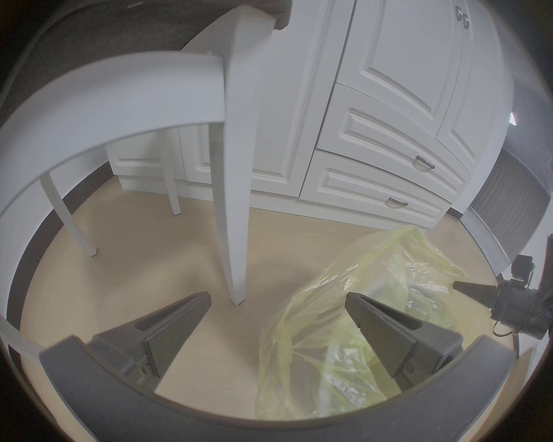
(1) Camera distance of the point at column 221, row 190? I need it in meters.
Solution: 0.108 meters.
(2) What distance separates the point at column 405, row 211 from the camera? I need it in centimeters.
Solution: 52.6 centimeters.
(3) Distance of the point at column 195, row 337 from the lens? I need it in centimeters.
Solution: 23.4 centimeters.
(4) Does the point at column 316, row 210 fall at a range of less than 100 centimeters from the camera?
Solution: Yes.
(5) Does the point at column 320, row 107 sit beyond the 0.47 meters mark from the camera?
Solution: No.
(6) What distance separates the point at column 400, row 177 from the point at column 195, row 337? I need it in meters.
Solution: 0.742 meters.
